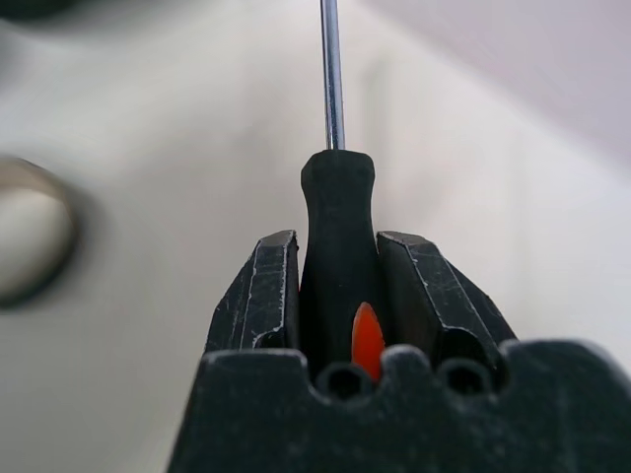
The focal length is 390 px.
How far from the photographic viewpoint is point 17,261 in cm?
13.5

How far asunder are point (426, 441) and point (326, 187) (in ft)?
0.23

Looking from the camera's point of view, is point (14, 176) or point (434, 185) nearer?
point (14, 176)

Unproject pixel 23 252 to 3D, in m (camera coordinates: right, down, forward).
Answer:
(-0.102, 0.008, 0.136)

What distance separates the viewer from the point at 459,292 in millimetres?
71

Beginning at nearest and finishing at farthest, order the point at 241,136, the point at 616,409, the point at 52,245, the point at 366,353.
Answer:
the point at 616,409 → the point at 366,353 → the point at 52,245 → the point at 241,136

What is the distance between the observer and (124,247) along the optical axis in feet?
0.47

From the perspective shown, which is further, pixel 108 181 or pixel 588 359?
pixel 108 181

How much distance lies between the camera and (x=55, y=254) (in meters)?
0.14

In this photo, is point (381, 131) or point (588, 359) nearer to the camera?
point (588, 359)

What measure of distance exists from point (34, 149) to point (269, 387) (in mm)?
152

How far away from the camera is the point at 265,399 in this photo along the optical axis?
0.175 ft

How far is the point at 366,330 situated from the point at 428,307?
15 mm

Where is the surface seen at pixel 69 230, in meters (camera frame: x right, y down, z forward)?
(-0.089, 0.000, 0.142)

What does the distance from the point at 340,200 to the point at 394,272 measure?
2.6cm

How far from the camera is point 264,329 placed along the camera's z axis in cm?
6.2

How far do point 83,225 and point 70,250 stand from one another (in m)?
0.01

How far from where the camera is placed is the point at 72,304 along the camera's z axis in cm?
13.2

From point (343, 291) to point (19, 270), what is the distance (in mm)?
119

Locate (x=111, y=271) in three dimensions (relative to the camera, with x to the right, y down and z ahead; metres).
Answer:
(-0.071, 0.014, 0.139)

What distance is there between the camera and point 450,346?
0.06 m

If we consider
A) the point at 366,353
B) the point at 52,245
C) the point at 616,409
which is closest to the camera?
the point at 616,409

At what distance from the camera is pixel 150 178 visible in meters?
0.16
